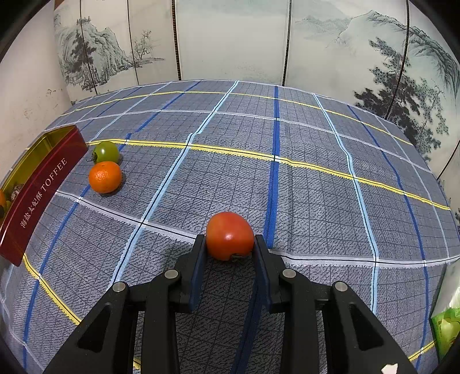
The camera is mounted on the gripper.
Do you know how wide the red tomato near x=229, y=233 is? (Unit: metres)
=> 0.030 metres
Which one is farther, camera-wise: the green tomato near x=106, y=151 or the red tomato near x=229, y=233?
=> the green tomato
